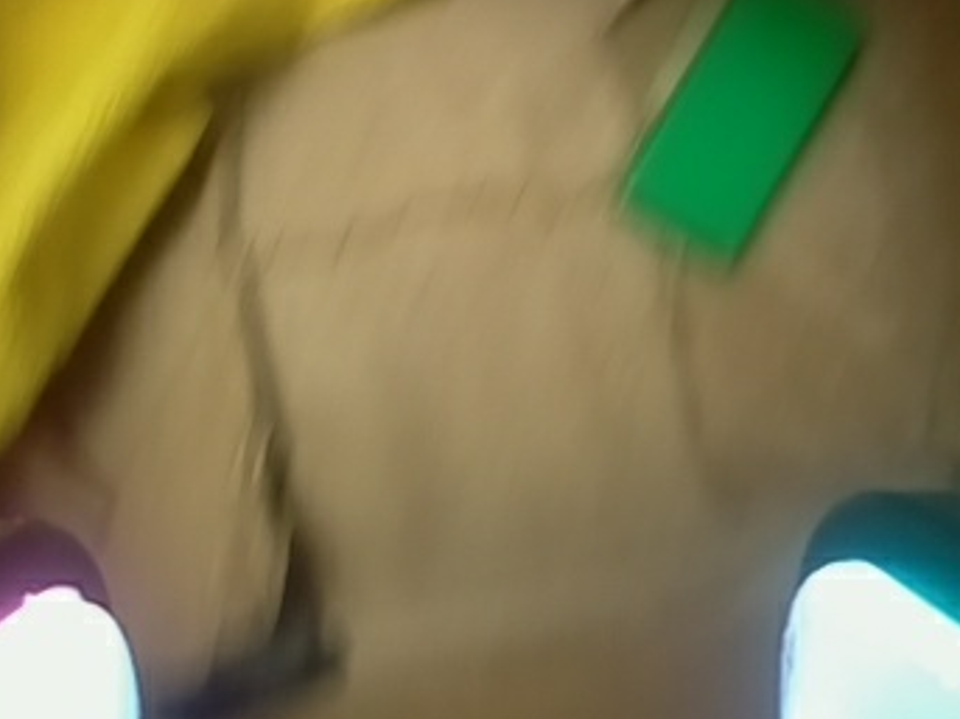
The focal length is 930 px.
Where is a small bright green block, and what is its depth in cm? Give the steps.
Position in the image: (723, 146)
Edges: (686, 72), (804, 142)
Span in the image = √((804 − 686)² + (142 − 72)²) = 137 px
True span ≈ 3.1 cm
Distance from the camera = focal length × true span ÷ span in the image = 930 × 3.1 ÷ 137 = 21.0 cm
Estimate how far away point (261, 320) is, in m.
0.23
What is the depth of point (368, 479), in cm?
22.6
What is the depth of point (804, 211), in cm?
22.1
